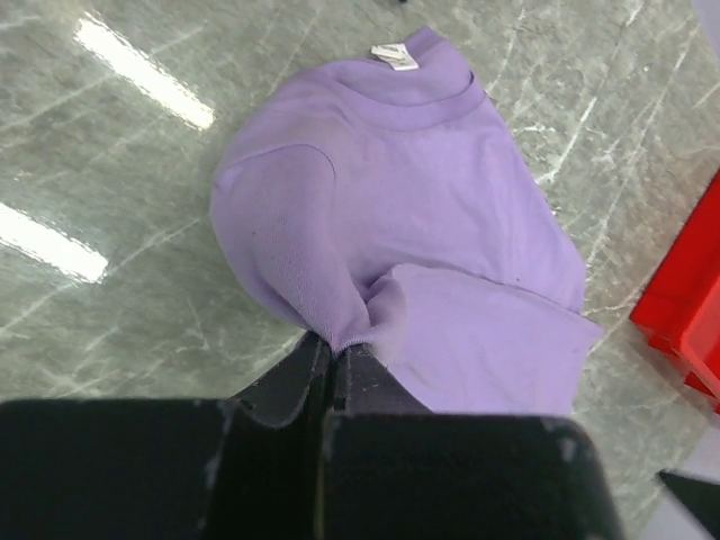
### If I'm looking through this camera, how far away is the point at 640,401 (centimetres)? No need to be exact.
~65 cm.

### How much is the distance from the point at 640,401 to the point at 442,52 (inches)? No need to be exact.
~23 in.

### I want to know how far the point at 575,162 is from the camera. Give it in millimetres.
~476 mm.

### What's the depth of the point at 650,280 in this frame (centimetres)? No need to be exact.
~59 cm.

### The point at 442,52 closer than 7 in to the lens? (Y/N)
N.

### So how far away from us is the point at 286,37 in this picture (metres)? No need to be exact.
~0.32 m.

